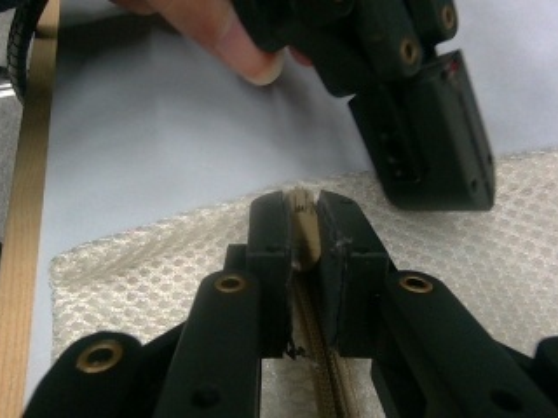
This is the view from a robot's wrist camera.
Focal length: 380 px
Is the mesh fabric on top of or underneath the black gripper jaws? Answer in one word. Underneath
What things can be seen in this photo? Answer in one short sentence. A pale mesh fabric item with a zipper, black gripper parts, some fingertips and a strip of wood are in view.
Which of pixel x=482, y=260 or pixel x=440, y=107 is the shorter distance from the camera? Pixel x=440, y=107
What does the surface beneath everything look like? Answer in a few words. A plain, pale bluish-grey surface
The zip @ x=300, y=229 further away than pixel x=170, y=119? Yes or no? No
